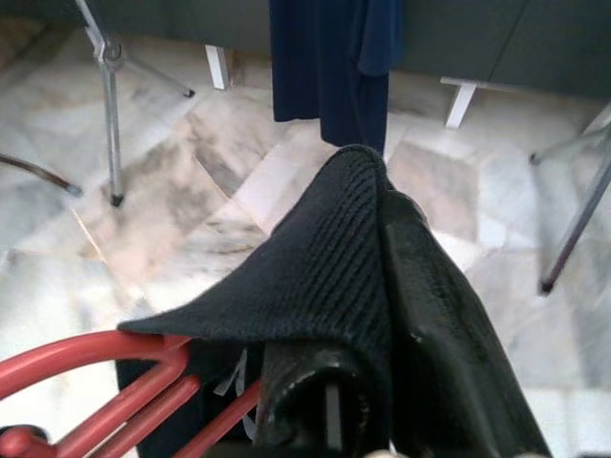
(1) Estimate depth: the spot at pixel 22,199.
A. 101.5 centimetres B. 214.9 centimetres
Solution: A
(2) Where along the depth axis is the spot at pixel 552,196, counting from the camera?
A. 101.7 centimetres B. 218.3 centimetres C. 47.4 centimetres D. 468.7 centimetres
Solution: A
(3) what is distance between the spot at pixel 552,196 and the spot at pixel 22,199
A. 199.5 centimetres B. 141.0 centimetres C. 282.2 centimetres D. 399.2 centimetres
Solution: B
